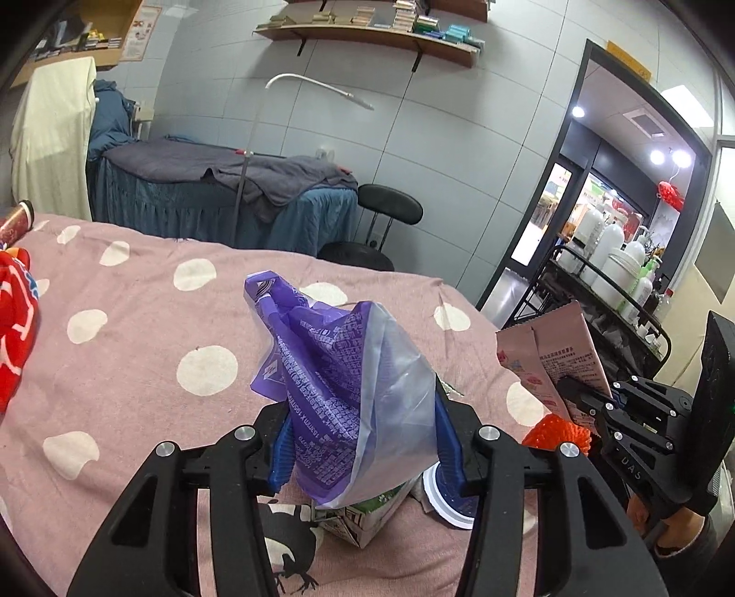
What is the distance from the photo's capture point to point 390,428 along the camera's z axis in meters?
0.087

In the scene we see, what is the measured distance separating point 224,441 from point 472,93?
1.447 m

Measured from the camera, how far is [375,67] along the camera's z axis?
1.027 metres

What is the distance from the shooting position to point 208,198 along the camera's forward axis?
0.790 meters

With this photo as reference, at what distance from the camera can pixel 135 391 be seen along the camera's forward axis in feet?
0.658

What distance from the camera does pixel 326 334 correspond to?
103mm

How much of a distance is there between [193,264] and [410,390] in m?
0.424

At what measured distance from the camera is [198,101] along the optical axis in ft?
4.583

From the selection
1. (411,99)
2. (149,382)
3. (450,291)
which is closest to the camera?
(149,382)

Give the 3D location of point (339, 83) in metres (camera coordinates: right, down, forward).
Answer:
(-0.152, -1.163, 1.119)

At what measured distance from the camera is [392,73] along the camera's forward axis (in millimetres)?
1021

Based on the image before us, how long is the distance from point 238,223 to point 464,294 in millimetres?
1108

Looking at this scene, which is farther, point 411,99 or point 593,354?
point 411,99

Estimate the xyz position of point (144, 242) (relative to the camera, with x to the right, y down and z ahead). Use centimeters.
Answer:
(-42.8, -12.5, 40.1)

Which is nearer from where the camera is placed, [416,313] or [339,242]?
[416,313]

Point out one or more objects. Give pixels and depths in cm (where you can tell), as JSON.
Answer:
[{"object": "bed", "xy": [138, 331], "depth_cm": 25.8}, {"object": "orange mesh ball", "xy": [556, 432]}, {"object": "purple plastic bag", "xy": [339, 380], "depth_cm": 9.7}, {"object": "white lid", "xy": [448, 509], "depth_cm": 19.4}]

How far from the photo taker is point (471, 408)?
9.2 cm

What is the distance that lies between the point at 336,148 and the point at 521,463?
1.528 meters
